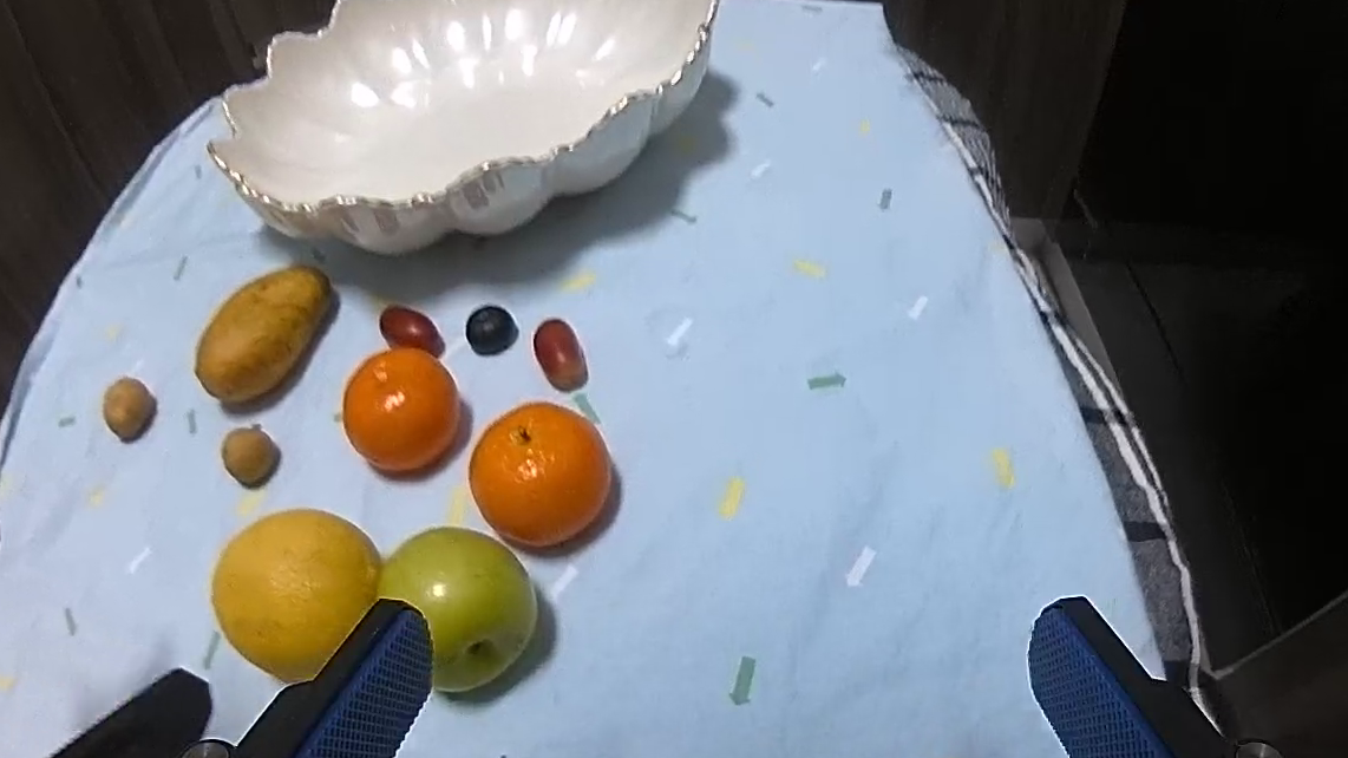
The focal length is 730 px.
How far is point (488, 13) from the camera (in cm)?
42.6
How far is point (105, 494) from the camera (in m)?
0.244
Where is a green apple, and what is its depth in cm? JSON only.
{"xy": [459, 577], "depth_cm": 18.6}
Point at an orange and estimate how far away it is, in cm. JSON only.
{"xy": [538, 465], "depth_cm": 21.8}
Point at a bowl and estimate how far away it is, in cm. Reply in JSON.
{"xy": [479, 92], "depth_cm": 42.0}
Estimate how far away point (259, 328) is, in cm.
26.4
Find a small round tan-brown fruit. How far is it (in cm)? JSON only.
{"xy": [125, 402], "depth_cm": 25.4}
